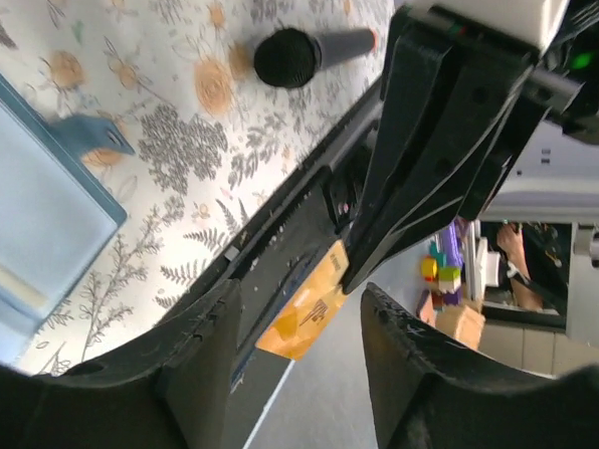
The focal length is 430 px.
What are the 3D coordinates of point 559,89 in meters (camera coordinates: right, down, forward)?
(0.100, -0.052, 0.165)

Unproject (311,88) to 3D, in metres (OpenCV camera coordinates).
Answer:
(0.012, -0.142, 0.457)

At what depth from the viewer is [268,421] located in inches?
15.60

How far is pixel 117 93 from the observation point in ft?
0.824

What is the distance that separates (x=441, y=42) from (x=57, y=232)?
19.4cm

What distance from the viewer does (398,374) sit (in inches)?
3.45

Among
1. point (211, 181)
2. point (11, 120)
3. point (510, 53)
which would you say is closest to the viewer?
point (510, 53)

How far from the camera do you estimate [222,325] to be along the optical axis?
0.112m

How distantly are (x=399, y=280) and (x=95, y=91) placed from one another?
61.5 cm

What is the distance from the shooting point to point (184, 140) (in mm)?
300

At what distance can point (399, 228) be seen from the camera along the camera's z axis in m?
0.211

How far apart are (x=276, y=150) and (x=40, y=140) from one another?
8.90 inches

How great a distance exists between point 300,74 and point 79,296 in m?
0.233

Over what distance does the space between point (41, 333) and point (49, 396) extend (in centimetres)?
20.6

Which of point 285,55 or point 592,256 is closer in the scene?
point 285,55

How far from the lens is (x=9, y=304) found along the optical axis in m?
0.192

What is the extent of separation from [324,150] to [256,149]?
0.130 meters

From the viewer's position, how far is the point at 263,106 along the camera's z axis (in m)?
0.382

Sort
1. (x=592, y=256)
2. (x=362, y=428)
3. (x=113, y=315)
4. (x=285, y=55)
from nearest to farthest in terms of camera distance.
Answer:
(x=113, y=315) < (x=285, y=55) < (x=362, y=428) < (x=592, y=256)

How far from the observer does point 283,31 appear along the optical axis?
351 millimetres

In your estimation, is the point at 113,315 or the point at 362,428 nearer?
the point at 113,315

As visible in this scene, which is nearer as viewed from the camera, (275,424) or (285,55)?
(285,55)

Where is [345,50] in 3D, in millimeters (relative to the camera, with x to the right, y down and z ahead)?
(47, -178, 445)
